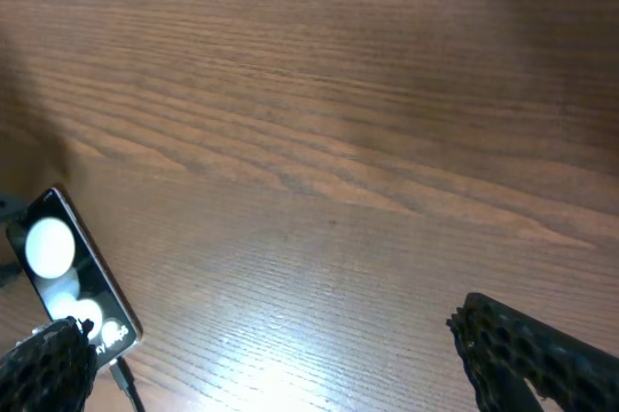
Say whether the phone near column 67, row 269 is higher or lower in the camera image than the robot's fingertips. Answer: higher
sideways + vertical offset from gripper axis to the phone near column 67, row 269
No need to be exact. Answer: left: 0.17m, then down: 0.12m
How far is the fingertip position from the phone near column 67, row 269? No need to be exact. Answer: roughly 0.29m
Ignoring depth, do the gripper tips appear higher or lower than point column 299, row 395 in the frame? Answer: higher
